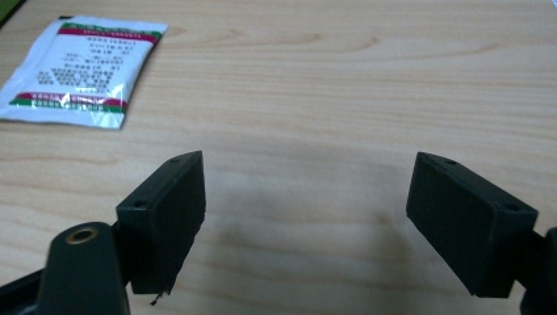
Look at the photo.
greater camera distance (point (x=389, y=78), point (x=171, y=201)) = point (x=389, y=78)
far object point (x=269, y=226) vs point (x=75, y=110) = point (x=75, y=110)
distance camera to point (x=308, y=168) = 12.4 centimetres
